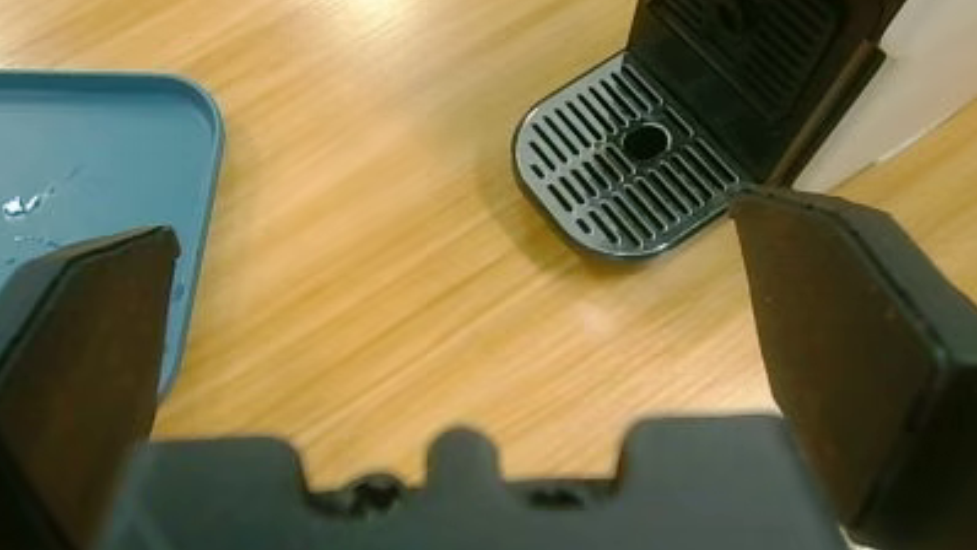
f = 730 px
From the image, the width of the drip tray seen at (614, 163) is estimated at 8 centimeters.
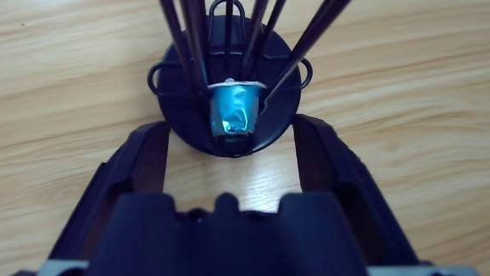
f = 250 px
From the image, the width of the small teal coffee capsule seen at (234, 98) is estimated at 3 centimeters.
